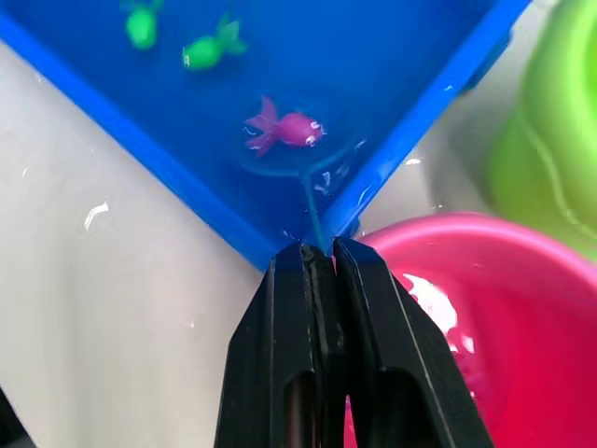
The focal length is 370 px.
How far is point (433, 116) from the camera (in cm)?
13.8
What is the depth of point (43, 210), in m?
0.253
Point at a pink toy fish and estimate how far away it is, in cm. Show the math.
Position in the image: (290, 129)
Endpoints: (248, 120), (302, 146)
Span in pixels = √((302 - 248)² + (146 - 120)²) = 60 px
Real span ≈ 3.4 cm
Depth = focal length · real span / span in pixels = 370 · 3.4 / 60 = 21.0 cm
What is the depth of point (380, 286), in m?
0.067
